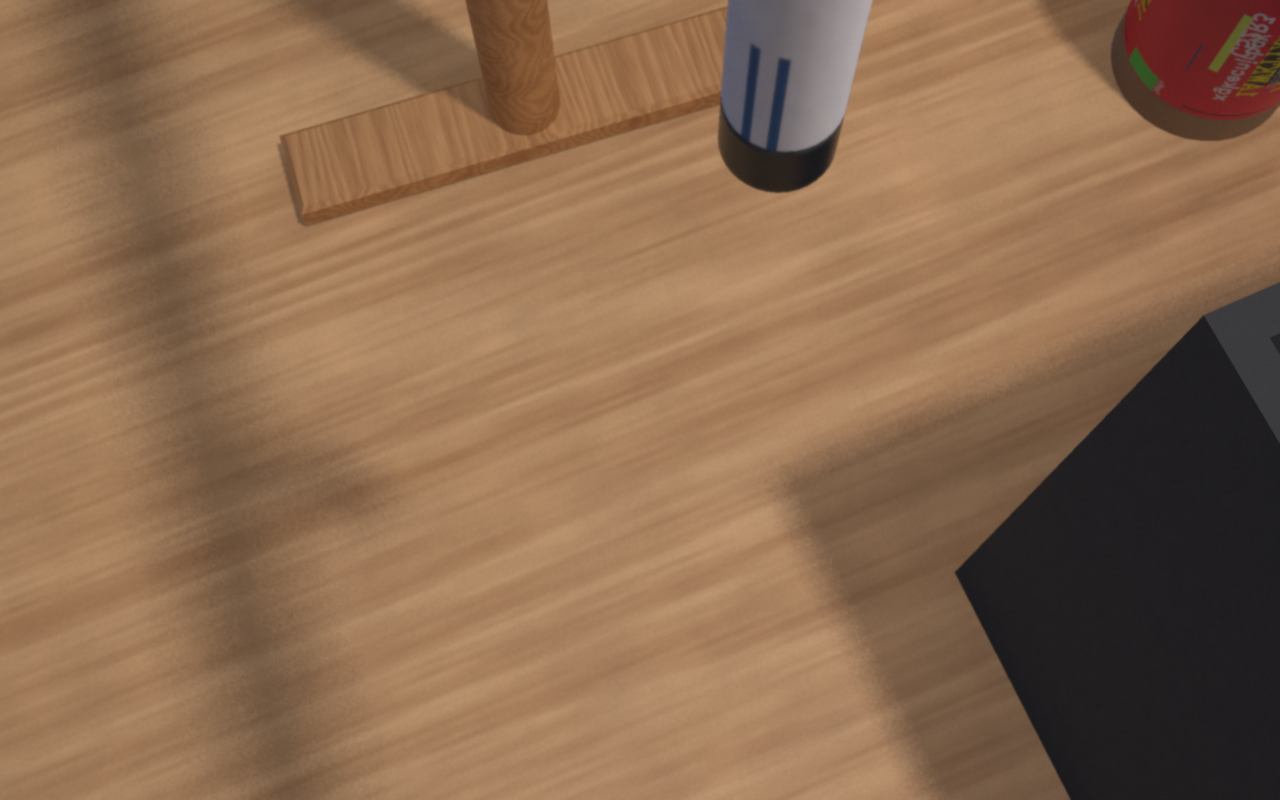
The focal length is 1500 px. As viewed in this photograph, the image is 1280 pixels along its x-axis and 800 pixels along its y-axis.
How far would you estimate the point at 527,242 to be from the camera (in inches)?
19.34

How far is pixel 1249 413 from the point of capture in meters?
0.245

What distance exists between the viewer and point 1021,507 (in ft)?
1.223

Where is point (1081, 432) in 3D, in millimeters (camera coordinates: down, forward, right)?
(10, 469, 138)

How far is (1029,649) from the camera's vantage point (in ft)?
1.360

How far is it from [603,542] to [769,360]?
0.079m

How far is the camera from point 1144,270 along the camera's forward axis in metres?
0.485

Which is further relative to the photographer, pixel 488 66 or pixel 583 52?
pixel 583 52

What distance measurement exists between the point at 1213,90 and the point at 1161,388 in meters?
0.235

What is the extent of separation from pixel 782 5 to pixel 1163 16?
387mm

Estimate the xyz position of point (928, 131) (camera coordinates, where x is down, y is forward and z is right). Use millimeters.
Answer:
(-90, 501, 96)

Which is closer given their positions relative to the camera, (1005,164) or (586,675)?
(586,675)

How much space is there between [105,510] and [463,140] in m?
0.163

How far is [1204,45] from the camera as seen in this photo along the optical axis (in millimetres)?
453

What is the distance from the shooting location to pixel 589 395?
475 millimetres

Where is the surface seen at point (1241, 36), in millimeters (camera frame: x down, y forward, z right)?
(-107, 441, 177)

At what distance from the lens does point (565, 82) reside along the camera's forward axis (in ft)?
1.625

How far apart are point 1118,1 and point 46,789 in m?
0.428

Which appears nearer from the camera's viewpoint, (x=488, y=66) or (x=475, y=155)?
(x=488, y=66)

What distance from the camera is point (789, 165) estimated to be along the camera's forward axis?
0.140 meters

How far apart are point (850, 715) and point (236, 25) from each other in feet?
1.014
